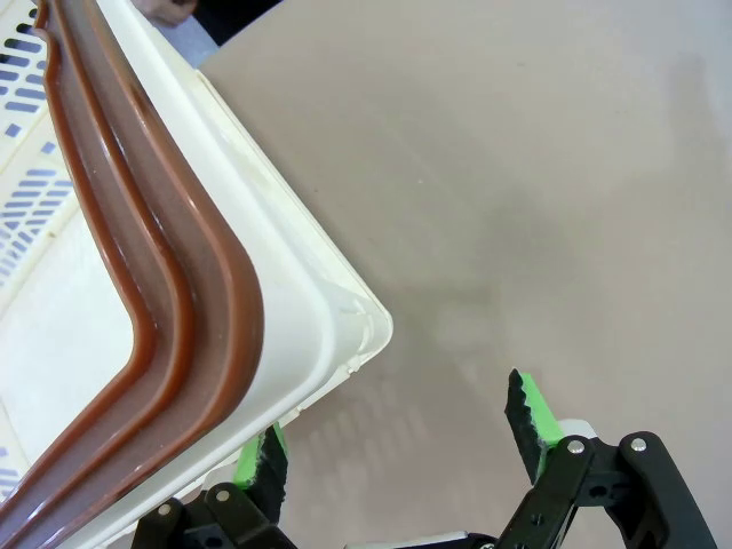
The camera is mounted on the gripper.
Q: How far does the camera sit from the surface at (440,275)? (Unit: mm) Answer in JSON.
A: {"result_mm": 244}
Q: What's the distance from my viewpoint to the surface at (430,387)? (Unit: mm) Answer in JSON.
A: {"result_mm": 238}
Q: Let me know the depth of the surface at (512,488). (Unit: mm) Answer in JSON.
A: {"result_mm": 223}
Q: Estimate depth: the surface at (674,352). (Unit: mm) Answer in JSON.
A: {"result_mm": 215}
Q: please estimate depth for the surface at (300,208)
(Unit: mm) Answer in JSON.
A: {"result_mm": 254}
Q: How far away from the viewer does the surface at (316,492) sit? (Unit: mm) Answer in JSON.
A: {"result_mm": 242}
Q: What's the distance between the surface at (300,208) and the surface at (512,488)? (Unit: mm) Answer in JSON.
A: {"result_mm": 220}
